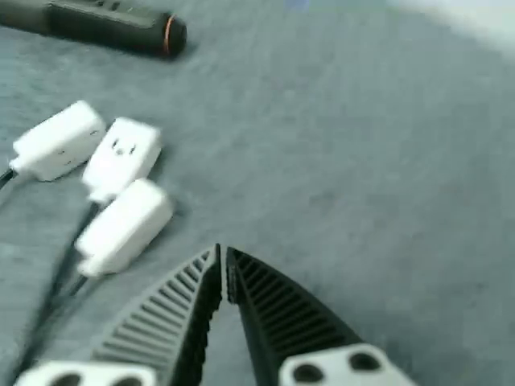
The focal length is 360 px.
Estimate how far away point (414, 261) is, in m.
0.219
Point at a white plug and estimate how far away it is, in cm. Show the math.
Pixel: (61, 142)
Edges: (15, 171), (101, 119)
Apparent size = √((101 - 15)² + (171 - 119)²) = 100 px
Actual size ≈ 5.7 cm
Distance = focal length × actual size / apparent size = 360 × 5.7 / 100 = 20.5 cm
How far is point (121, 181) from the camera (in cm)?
21.2
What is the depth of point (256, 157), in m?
0.252
